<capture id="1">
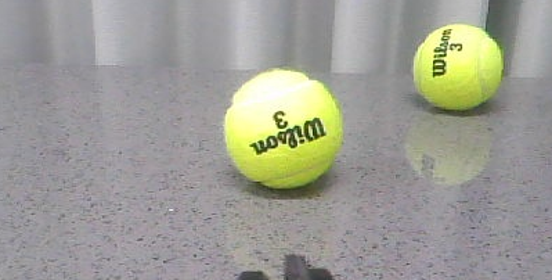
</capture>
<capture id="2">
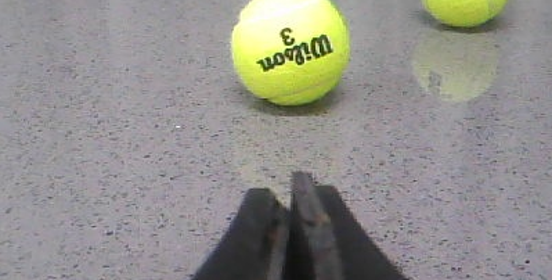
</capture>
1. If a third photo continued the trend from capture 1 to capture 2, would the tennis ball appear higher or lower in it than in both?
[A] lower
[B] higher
B
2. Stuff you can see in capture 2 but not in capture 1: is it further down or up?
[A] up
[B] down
B
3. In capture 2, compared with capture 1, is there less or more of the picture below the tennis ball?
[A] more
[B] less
A
